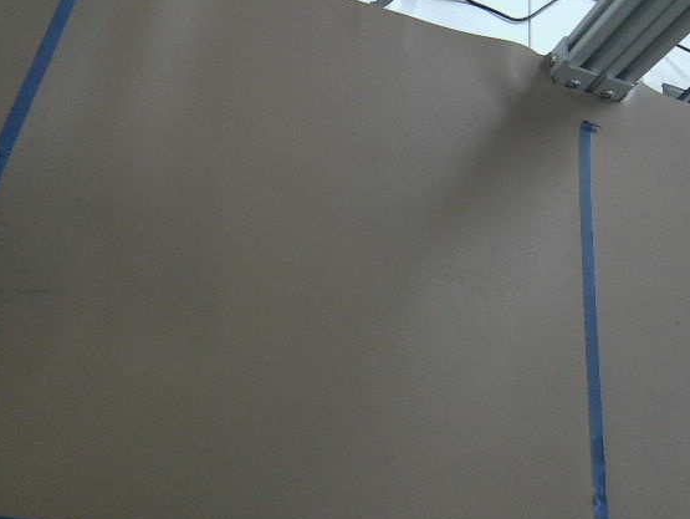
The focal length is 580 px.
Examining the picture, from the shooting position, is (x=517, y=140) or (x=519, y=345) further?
(x=517, y=140)

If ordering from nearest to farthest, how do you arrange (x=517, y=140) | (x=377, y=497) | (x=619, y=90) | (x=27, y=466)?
(x=27, y=466), (x=377, y=497), (x=517, y=140), (x=619, y=90)

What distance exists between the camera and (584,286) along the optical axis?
1.350 feet

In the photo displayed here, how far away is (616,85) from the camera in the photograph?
0.47 m

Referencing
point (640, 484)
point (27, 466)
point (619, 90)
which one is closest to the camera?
point (27, 466)

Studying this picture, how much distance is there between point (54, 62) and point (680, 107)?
502 millimetres

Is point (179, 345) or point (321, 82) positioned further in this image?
point (321, 82)

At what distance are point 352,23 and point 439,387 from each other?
0.932 ft

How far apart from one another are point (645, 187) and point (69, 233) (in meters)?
0.42

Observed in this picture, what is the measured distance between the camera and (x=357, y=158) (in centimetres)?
40.6

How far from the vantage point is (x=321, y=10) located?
17.62 inches

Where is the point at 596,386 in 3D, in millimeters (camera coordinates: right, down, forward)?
(168, 85, 384)

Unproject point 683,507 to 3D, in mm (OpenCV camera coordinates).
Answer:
(217, 159, 367)

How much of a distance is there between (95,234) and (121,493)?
146 mm

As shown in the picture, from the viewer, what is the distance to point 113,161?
0.36m

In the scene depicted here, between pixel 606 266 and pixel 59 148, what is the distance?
1.247ft

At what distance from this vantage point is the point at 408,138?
1.387 feet

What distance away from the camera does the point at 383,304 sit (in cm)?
37.0

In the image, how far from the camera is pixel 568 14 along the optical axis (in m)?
0.67

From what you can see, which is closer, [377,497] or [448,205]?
[377,497]

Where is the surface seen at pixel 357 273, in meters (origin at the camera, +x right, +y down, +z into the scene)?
(0.008, 0.009, 0.374)

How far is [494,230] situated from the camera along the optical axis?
0.41 metres

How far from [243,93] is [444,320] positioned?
20.8 centimetres
